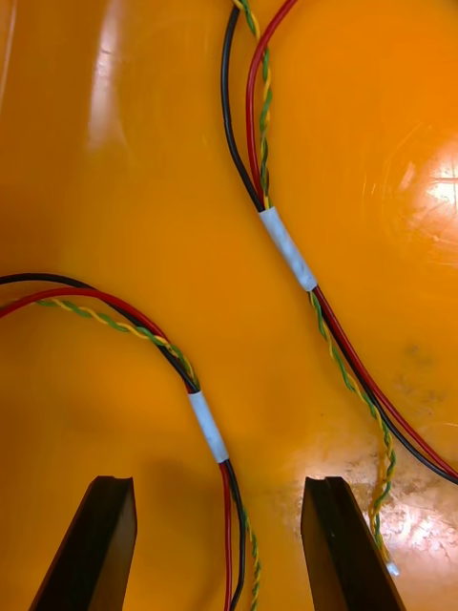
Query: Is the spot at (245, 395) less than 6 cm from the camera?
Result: No
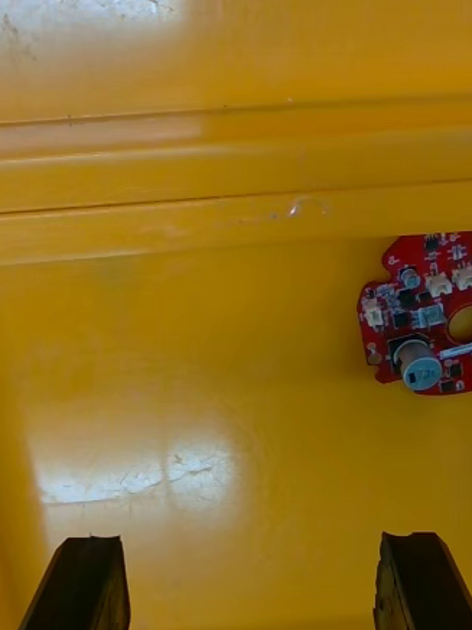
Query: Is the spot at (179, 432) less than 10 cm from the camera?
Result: No
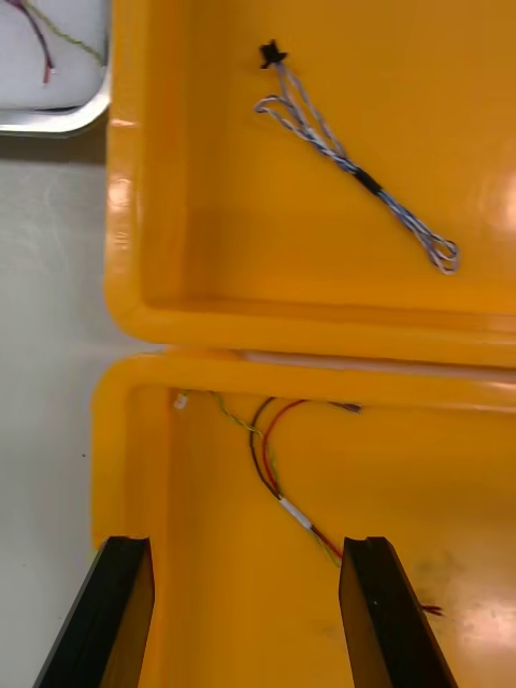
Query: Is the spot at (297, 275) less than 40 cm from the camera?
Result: Yes
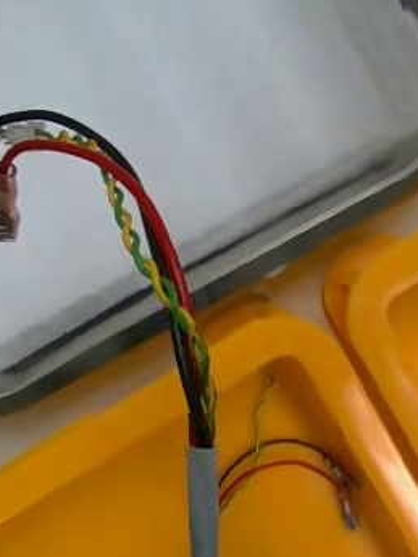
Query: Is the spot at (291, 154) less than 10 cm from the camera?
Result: No
